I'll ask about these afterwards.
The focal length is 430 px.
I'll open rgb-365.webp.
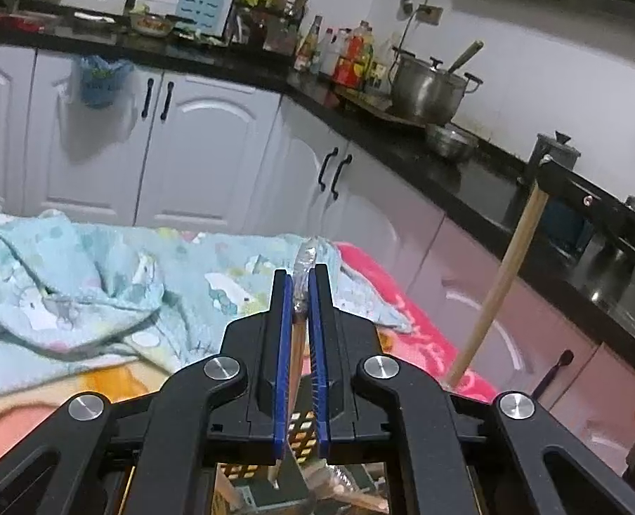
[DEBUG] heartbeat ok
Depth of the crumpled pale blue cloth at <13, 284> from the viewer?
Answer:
Maybe 39.1 centimeters.
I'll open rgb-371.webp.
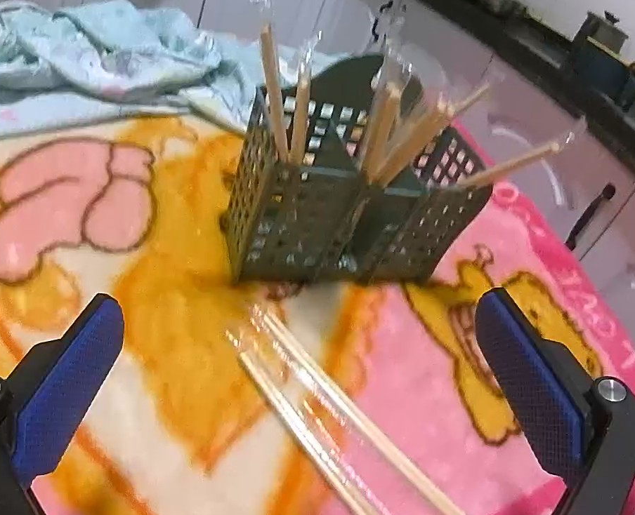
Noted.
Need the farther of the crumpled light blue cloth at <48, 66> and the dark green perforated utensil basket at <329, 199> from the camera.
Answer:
The crumpled light blue cloth, it's more distant.
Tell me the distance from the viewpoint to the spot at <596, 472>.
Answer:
I'd estimate 5.5 centimeters.
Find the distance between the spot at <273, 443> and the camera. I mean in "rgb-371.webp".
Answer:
23.6 centimeters, roughly.
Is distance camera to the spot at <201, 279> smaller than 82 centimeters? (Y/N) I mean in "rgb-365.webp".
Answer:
Y
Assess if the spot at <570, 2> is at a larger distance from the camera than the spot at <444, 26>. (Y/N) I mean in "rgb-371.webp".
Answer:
Y
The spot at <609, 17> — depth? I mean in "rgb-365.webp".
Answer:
Estimated at 89.6 centimeters.
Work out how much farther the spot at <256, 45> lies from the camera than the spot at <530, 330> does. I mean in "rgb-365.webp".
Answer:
Roughly 100.6 centimeters.
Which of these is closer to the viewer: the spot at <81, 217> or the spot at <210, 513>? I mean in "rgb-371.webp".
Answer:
Pretty sure it's the spot at <210, 513>.
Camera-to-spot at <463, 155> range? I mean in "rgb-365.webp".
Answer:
About 97.8 centimeters from the camera.
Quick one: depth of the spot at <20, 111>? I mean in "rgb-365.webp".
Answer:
I'd say 102.5 centimeters.
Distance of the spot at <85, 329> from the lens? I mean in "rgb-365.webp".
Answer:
Somewhere near 39.7 centimeters.
